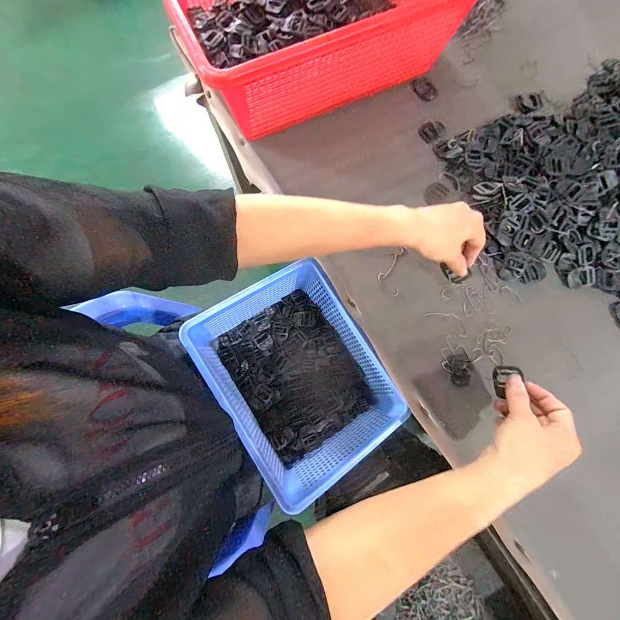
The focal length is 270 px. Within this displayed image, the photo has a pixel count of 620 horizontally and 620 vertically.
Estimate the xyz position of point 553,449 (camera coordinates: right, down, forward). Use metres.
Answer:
(0.228, 0.130, 0.254)

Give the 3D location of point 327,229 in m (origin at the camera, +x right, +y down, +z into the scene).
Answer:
(0.017, -0.079, 0.264)

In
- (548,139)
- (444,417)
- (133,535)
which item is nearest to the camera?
(133,535)

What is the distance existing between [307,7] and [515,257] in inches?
20.25

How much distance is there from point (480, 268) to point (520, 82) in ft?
1.14

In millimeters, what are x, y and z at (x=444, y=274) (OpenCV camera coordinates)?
(186, -50, 376)

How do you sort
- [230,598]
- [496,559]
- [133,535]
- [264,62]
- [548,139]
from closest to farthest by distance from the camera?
[133,535] < [230,598] < [264,62] < [548,139] < [496,559]

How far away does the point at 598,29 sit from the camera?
478 millimetres

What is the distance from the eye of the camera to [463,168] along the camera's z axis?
413 mm

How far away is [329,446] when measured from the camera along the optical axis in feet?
1.47

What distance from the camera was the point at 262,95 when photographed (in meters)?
0.34

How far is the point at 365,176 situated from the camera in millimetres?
418

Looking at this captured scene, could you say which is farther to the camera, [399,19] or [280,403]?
[280,403]

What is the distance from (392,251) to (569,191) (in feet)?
0.88

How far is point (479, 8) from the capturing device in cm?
47.6

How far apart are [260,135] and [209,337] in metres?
0.33

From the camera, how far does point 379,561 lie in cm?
23.8

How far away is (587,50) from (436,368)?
2.037 feet

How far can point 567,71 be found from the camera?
0.46 metres

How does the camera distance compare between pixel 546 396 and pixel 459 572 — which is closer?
pixel 546 396

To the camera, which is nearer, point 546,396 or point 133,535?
point 133,535

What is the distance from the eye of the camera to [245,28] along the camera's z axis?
420 millimetres

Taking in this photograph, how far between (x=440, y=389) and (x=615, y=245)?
33.1cm
